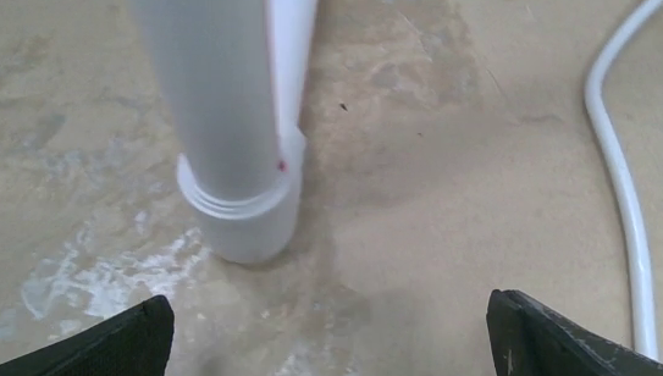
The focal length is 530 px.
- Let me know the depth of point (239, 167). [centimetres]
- About 13.5 centimetres.
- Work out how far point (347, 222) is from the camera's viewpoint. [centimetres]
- About 19.9 centimetres.
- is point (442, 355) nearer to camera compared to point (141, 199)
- Yes.
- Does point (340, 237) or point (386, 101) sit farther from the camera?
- Point (386, 101).
